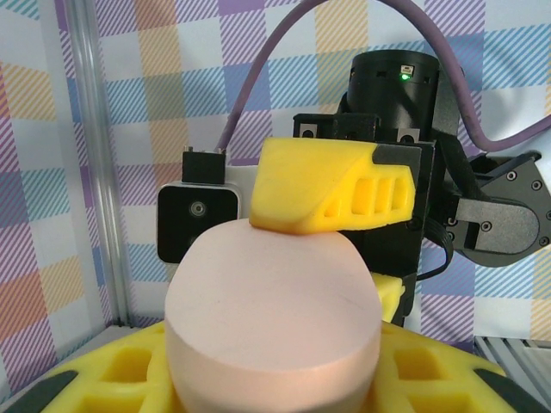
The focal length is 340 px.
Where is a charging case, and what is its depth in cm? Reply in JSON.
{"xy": [272, 313], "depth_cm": 5.8}
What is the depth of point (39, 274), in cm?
60.1
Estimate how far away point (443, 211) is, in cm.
20.9
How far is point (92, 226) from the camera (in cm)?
72.6
